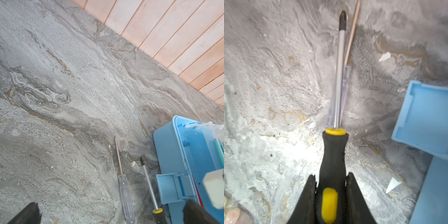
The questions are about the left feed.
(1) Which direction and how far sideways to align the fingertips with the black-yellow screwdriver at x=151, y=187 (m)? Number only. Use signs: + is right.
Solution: 0.08
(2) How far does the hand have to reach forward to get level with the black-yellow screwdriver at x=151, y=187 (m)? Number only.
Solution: 0.15
